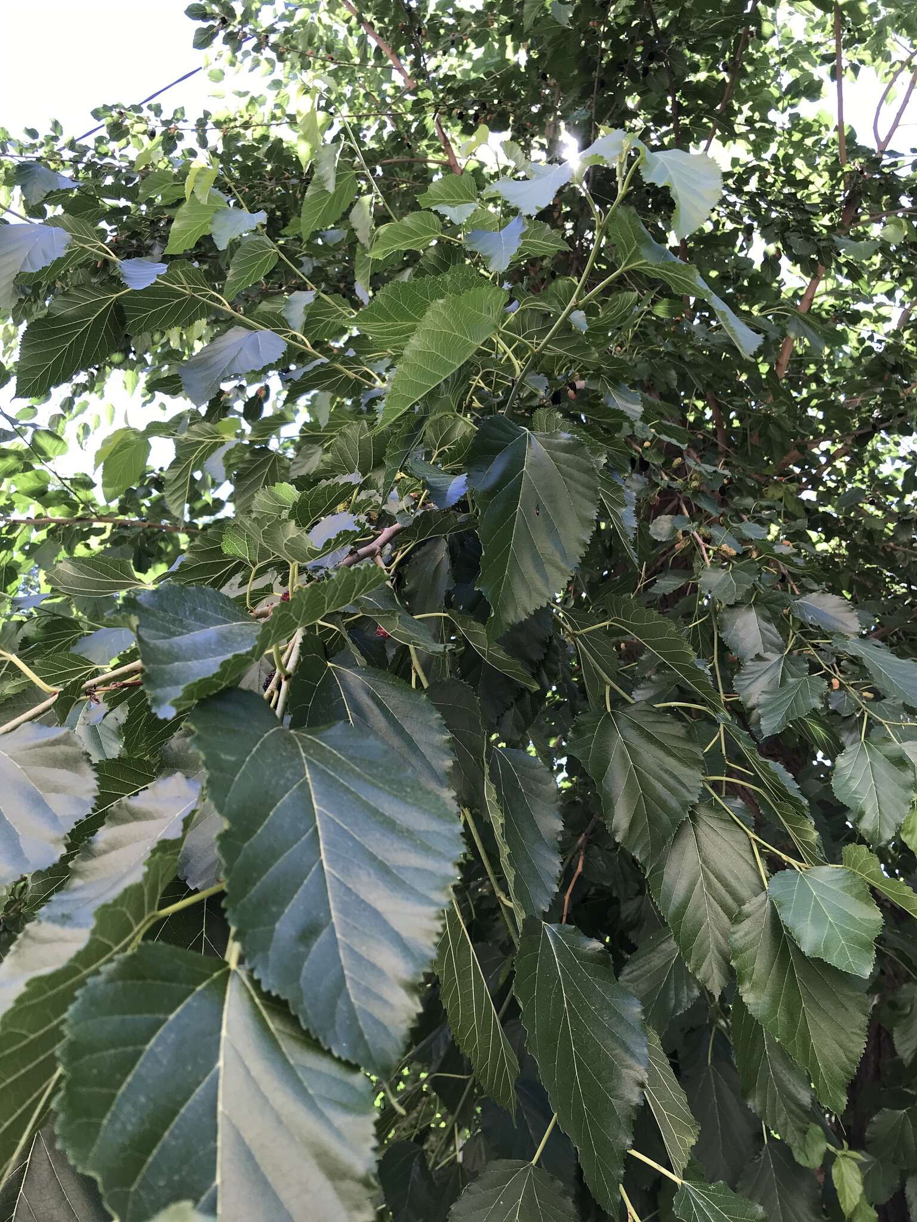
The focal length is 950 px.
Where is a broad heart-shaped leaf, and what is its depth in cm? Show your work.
Position in the image: (330, 868)
Edge pixels: (249, 692), (396, 1058)
Apparent size = √((396 − 249)² + (1058 − 692)²) = 394 px
Physical size ≈ 13.0 cm
Distance from the camera = focal length × physical size / apparent size = 950 × 13.0 / 394 = 31.3 cm
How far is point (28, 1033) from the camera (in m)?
0.297
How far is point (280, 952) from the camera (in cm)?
29.9
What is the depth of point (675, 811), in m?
0.471
